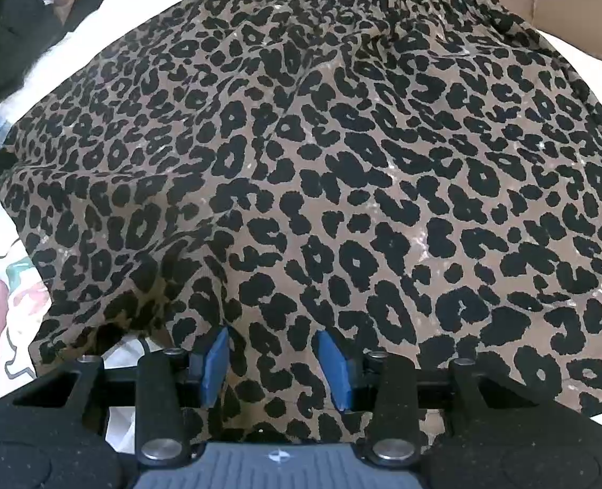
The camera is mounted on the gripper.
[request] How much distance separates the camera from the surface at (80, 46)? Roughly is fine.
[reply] 36 cm.
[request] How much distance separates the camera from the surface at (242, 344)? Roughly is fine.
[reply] 19 cm.
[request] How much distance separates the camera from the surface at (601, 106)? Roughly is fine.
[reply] 23 cm.
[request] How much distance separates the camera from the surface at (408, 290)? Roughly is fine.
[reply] 20 cm.
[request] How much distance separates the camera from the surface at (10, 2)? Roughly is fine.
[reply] 31 cm.
